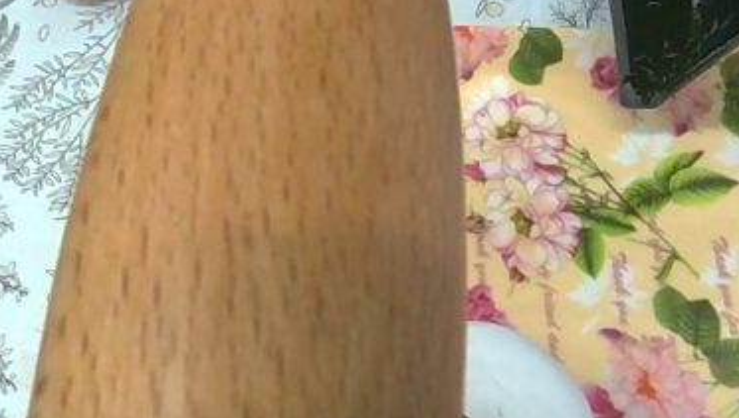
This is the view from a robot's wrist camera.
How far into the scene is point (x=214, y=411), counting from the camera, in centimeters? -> Roughly 6.0 cm from the viewpoint.
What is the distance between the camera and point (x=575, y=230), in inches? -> Maybe 11.8 in.
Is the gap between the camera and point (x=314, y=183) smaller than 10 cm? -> yep
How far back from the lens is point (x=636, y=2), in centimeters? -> 27.5 cm or so.
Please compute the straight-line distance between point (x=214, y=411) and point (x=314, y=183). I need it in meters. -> About 0.019 m, straight-line.
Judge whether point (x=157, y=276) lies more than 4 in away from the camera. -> nope
